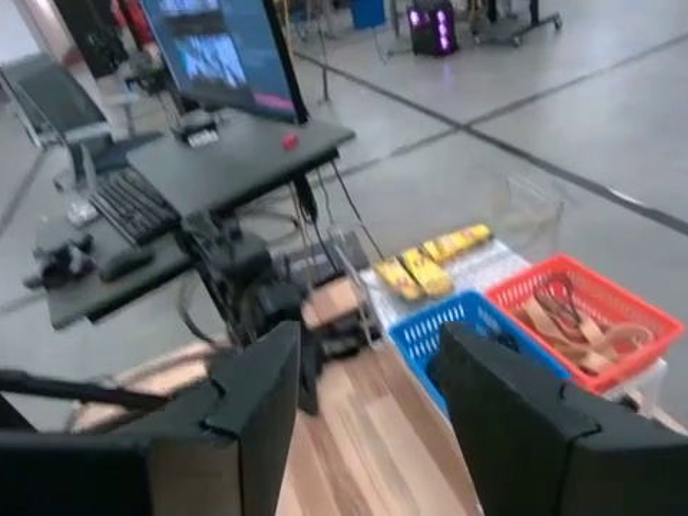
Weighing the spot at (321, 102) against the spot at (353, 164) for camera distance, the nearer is the spot at (353, 164).
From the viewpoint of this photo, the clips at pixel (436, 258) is 0.7 meters away.
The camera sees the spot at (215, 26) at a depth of 1.0 meters.
